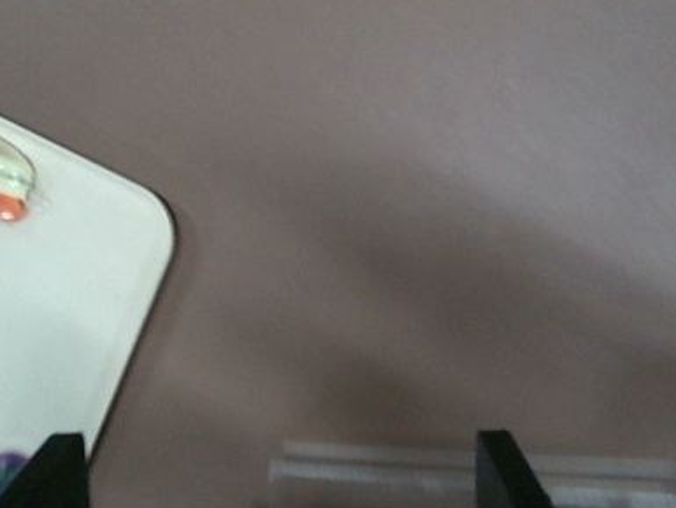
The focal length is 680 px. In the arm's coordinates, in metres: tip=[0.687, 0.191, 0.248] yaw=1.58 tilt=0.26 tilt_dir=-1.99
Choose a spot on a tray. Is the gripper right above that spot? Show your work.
Tray: pixel (25, 359)
Where the gripper would land: (419, 285)
Error right in the image ≈ -0.270 m
Error up in the image ≈ -0.055 m
Image right, in the arm's axes = (cos(yaw), sin(yaw)) = (cos(1.58), sin(1.58)) = (-0.009, 1.000)
Image up, in the arm's axes = (-sin(yaw), cos(yaw)) = (-1.000, -0.009)
Move = error right × image right + error up × image up = -0.270 × (-0.009, 1.000) + (-0.055) × (-1.000, -0.009) = (0.057, -0.270) m
New position = tip + move = (0.687, 0.191) + (0.057, -0.270) = (0.744, -0.079) m
Distance to move = √(0.057² + (-0.270)²) = 0.276 m
Lined up (within 0.02 m)? 0.276 ≥ 0.02, so no
